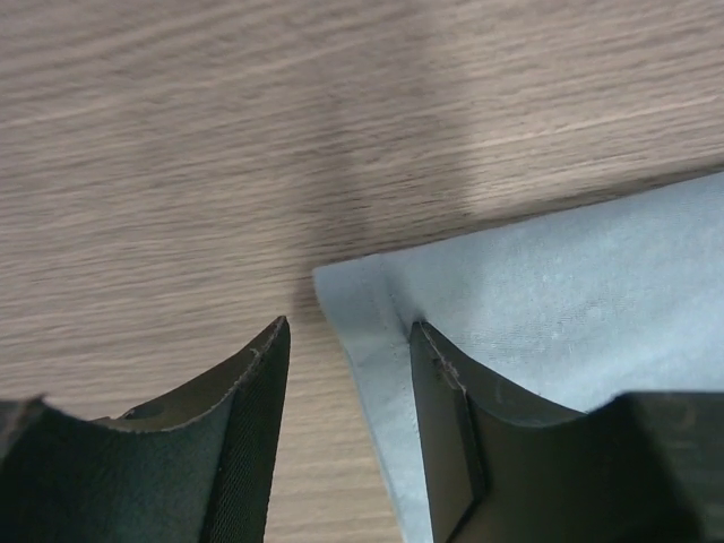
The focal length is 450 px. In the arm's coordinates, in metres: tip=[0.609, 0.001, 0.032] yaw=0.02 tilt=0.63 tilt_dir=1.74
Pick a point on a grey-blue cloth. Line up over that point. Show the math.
Grey-blue cloth: pixel (589, 304)
Spot straight below the gripper: (355, 321)
Error right in the image ~ 0.077 m
Error up in the image ~ 0.008 m
Image right, in the arm's axes = (cos(yaw), sin(yaw)) = (cos(0.02), sin(0.02)) = (1.000, 0.020)
Image up, in the arm's axes = (-sin(yaw), cos(yaw)) = (-0.020, 1.000)
Move = error right * image right + error up * image up = 0.077 * (1.000, 0.020) + 0.008 * (-0.020, 1.000) = (0.077, 0.010) m
New position = tip + move = (0.609, 0.001) + (0.077, 0.010) = (0.686, 0.011) m
Distance to move = sqrt(0.077**2 + 0.010**2) = 0.078 m
Lined up before moving (within 0.02 m)? 0.078 >= 0.02, so no
